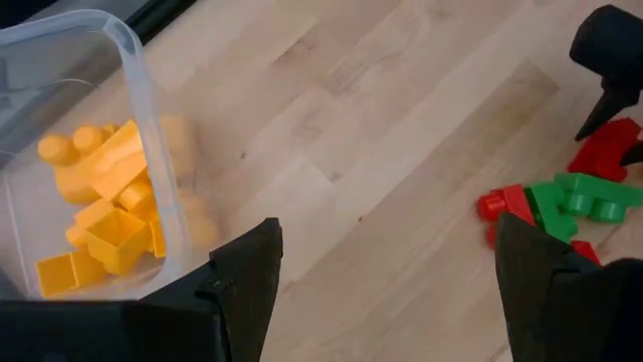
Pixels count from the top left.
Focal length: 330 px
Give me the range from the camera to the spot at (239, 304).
0.071 metres

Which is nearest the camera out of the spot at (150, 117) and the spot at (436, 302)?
the spot at (150, 117)

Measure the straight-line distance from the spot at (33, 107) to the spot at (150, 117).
0.244 metres

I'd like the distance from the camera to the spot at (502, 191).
0.312 metres

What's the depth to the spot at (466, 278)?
0.330 metres

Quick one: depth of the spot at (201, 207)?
0.329 metres

